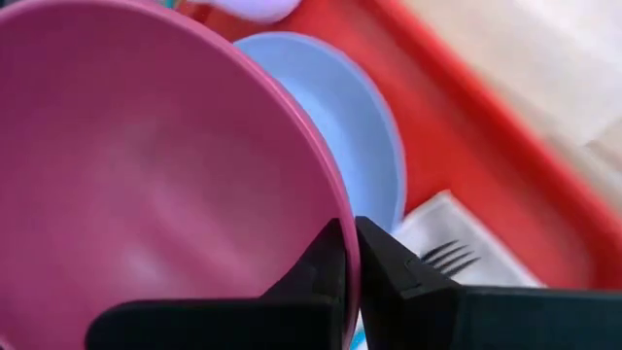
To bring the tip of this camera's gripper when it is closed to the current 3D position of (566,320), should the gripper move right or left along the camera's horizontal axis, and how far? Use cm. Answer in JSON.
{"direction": "right", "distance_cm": 1.7}

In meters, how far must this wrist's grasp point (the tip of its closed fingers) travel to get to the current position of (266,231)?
0.04

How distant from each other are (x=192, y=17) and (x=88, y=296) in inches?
11.74

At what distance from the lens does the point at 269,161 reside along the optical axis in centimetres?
11.5

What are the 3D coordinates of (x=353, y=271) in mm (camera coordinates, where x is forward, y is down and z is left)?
(80, 24, -9)

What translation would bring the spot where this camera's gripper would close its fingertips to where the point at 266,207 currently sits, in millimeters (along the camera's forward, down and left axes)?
(15, -6, 30)

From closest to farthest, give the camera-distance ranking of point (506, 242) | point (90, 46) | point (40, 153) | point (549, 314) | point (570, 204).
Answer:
point (549, 314) → point (90, 46) → point (40, 153) → point (570, 204) → point (506, 242)

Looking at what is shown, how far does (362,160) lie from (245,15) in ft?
0.51

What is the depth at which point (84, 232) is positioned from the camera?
135 mm

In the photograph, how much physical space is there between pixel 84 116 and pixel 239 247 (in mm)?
80

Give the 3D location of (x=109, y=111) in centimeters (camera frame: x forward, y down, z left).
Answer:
(12.1, -2.5, 8.1)

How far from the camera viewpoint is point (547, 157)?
8.13 inches

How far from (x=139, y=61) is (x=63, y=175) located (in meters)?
0.06

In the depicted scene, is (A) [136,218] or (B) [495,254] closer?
(A) [136,218]

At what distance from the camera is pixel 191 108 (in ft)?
0.38

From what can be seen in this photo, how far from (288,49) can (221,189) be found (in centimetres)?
17.6

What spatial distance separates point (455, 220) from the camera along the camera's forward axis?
24.7 cm

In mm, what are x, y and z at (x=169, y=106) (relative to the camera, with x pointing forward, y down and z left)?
(118, -27, 56)

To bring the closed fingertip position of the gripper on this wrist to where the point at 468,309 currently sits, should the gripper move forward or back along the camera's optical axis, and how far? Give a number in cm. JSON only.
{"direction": "back", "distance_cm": 7.4}

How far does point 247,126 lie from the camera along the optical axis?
0.367ft

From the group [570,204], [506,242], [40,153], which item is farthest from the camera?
[506,242]

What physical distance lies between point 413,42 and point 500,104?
7.7 cm

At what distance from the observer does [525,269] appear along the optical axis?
0.763 feet

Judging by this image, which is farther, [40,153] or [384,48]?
[384,48]

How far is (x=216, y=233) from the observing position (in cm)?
13.7

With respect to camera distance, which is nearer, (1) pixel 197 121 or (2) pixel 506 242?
(1) pixel 197 121

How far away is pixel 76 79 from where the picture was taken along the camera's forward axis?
4.34 inches
